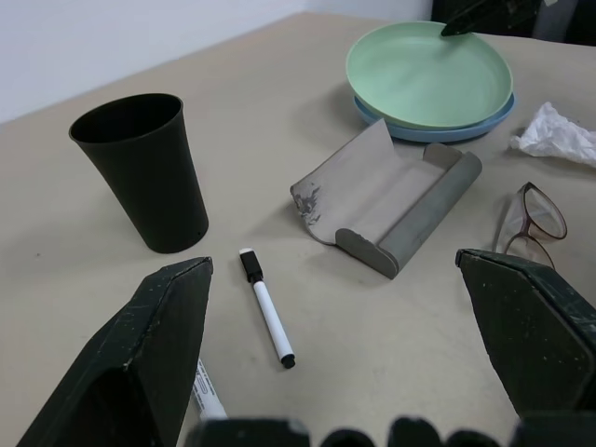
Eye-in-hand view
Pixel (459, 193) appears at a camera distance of 0.33 m.
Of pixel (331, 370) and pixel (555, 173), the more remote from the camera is pixel (555, 173).
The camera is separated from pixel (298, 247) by 0.31 m.
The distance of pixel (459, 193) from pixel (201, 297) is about 0.30 m.
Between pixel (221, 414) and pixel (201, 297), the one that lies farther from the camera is pixel (221, 414).
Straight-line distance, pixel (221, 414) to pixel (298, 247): 0.14 m.
